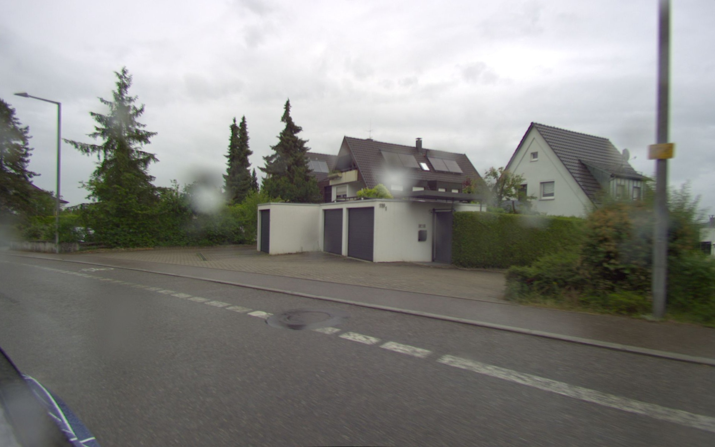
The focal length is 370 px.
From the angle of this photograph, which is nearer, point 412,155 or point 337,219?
point 337,219

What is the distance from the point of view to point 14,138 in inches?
1381

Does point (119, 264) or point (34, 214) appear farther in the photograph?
point (34, 214)

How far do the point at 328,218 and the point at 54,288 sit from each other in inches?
468

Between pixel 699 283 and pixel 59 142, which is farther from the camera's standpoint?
pixel 59 142

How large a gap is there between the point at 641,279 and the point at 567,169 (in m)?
20.6

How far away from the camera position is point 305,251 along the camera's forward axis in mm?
19236

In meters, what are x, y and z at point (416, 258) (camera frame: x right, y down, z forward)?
(2.62, 1.45, 15.20)

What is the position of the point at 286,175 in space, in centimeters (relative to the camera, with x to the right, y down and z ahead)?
(-607, -418, 3425)

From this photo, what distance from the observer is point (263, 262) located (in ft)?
48.3

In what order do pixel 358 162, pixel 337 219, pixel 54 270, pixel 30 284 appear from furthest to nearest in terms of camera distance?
pixel 358 162 > pixel 337 219 > pixel 54 270 > pixel 30 284

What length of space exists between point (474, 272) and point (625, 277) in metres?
7.34

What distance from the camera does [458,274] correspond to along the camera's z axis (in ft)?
38.3

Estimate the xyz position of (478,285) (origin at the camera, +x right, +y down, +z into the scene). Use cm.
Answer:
(328, 159, 962)

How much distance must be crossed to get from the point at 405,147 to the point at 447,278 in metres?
31.5

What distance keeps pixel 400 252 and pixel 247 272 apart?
6363 millimetres

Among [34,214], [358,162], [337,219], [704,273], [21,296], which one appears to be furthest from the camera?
[34,214]

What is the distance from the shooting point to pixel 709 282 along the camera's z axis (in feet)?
16.6

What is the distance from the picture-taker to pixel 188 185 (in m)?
24.2

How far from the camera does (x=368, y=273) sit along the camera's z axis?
10.3 m

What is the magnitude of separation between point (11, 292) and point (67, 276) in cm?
308

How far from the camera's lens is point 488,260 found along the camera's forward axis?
47.4 feet

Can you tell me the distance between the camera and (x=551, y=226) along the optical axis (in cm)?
1582
